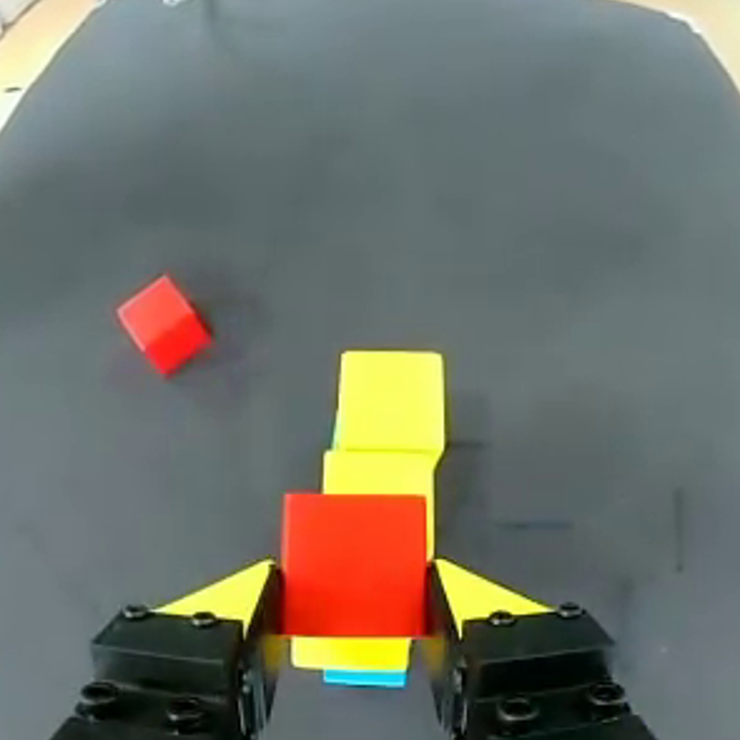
With only the camera's flash lighting them and equally reflective surfaces, which should I tell someone will look dimmer, the yellow blocks or the red block at (354, 560)?
the yellow blocks
Suppose the red block at (354, 560) and the yellow blocks traded spots. Would the red block at (354, 560) then be farther from the camera than the yellow blocks?
yes
With y growing downward, would a filter keeping objects whose y is smaller than the y of the yellow blocks keep the red block at (354, 560)?
no
